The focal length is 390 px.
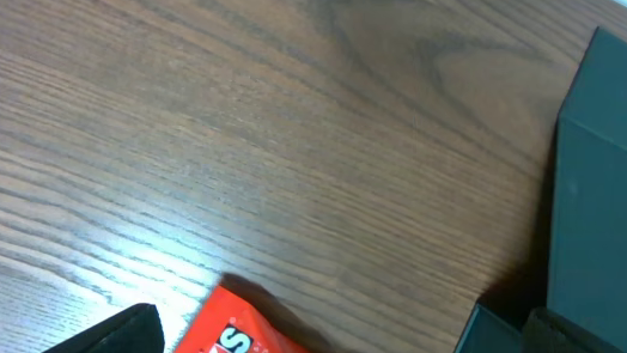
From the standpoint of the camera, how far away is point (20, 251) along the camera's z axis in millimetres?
275

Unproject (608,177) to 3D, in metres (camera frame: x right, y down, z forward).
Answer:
(0.229, 0.001, 0.285)

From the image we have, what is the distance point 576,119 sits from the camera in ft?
0.98

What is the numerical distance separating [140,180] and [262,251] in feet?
0.32

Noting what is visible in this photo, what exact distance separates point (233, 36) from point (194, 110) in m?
0.06

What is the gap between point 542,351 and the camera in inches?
3.21

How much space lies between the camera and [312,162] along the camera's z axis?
0.29 metres

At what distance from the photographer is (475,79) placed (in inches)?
11.53

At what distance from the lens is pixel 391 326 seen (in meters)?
0.30

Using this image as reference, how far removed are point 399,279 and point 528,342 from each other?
0.700 feet

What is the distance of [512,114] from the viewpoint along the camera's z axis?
297 millimetres

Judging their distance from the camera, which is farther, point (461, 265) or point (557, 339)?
point (461, 265)

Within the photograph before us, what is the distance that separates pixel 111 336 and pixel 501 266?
29.9 centimetres

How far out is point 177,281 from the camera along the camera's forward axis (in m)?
0.28

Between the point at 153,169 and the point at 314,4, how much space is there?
16.3 centimetres

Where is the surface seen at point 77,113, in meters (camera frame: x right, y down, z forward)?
(-0.159, -0.043, 0.274)

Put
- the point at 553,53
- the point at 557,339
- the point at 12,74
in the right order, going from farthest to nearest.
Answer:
the point at 553,53 → the point at 12,74 → the point at 557,339

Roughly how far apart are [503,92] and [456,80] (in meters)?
0.04

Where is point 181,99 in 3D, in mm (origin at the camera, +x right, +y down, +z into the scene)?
(-91, -53, 278)

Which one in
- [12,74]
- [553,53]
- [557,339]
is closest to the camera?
[557,339]

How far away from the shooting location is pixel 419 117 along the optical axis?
29.1cm

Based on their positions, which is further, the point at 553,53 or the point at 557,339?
the point at 553,53
